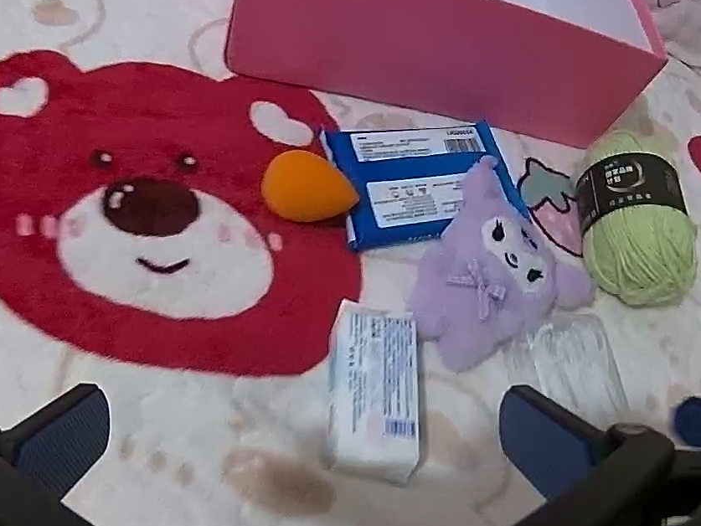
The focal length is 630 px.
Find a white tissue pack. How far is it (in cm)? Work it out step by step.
Location: (377, 399)
Endpoints: (328, 391), (422, 395)
Size in the image = sqrt((422 - 328)**2 + (395 - 391)**2) = 94 px
Physical size ~ 4.9 cm
Depth = focal length * physical size / size in the image = 630 * 4.9 / 94 = 32.8 cm
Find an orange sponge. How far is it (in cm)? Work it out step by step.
Location: (306, 185)
Endpoints: (273, 159), (332, 218)
Size in the image = sqrt((332 - 273)**2 + (218 - 159)**2) = 83 px
Physical size ~ 4.9 cm
Depth = focal length * physical size / size in the image = 630 * 4.9 / 83 = 37.2 cm
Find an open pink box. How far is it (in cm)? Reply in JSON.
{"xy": [427, 64], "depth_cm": 38.6}
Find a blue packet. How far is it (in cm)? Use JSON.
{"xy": [419, 185], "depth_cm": 39.0}
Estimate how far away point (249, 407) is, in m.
0.307
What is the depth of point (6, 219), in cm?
33.0
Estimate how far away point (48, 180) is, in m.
0.349
